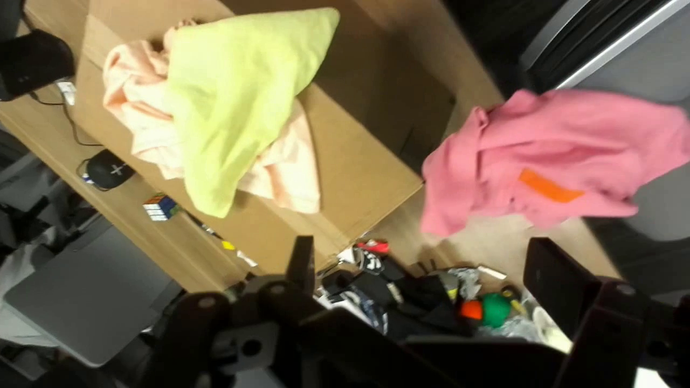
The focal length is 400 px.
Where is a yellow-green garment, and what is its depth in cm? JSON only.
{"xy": [245, 58], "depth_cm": 42.0}
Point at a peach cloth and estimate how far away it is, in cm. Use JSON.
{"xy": [281, 178], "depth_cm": 53.7}
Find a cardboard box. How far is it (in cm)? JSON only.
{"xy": [374, 100], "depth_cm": 51.1}
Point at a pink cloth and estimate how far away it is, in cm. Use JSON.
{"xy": [552, 158], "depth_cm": 28.8}
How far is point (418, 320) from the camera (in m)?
0.888
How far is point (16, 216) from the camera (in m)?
1.714
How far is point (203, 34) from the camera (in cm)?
41.6
